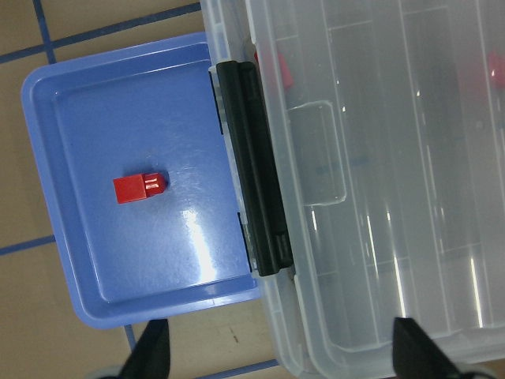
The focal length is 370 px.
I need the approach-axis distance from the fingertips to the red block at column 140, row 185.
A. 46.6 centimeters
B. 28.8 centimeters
B.
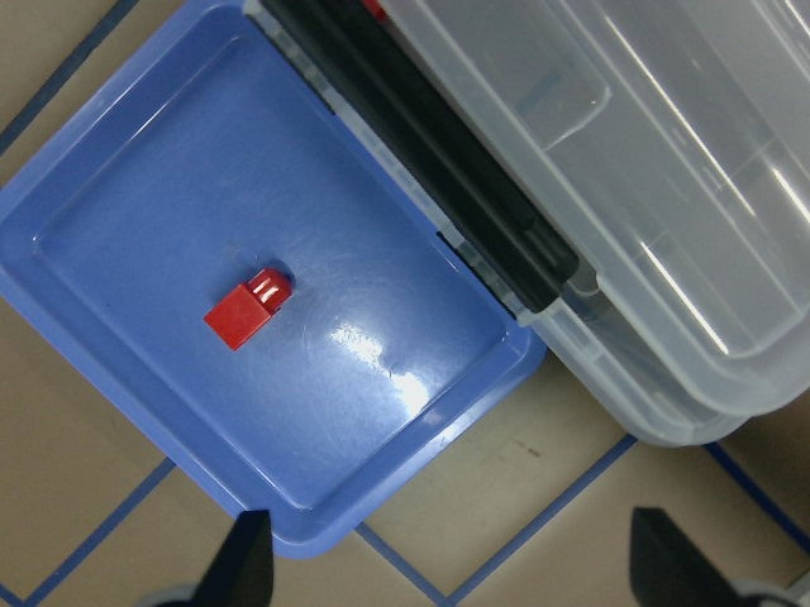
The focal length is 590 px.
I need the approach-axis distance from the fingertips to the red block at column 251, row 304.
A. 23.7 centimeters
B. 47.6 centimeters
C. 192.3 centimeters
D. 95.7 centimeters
A.
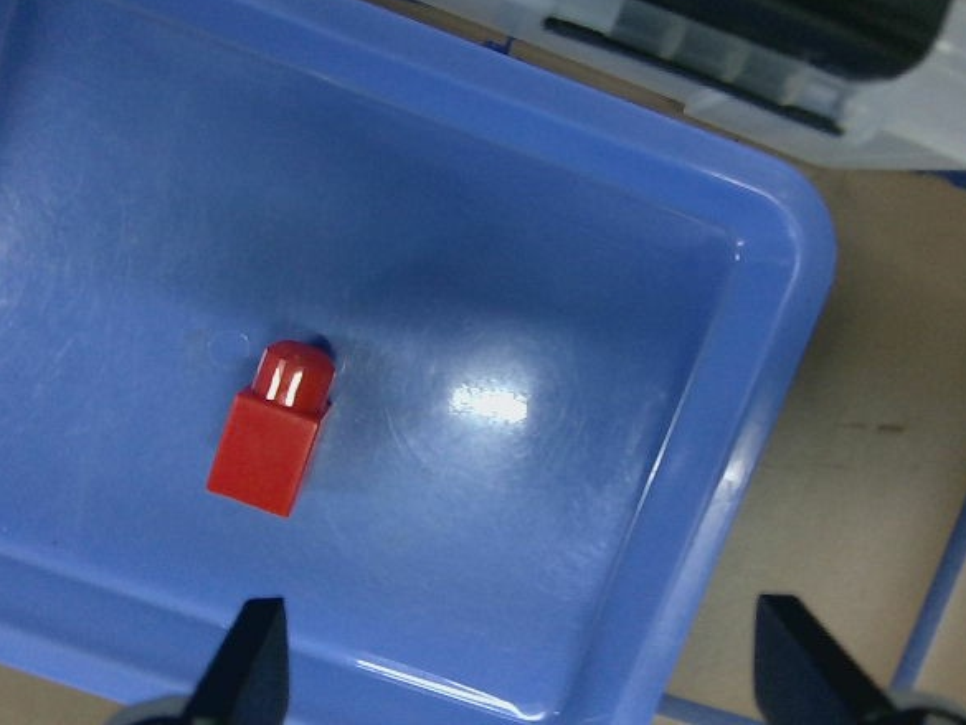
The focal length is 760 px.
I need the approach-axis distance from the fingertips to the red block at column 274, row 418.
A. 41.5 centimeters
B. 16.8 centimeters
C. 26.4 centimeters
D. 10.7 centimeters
D.
